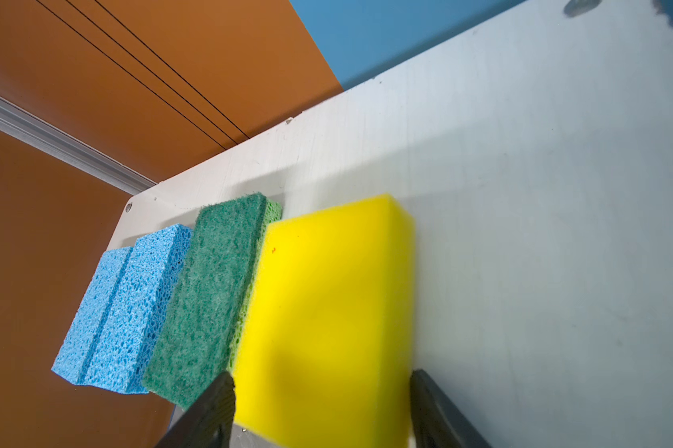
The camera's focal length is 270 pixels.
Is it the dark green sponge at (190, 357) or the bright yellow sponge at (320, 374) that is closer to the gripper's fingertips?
The bright yellow sponge.
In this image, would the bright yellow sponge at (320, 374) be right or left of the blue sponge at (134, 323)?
Right.
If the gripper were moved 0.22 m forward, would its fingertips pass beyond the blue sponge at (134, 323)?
Yes.
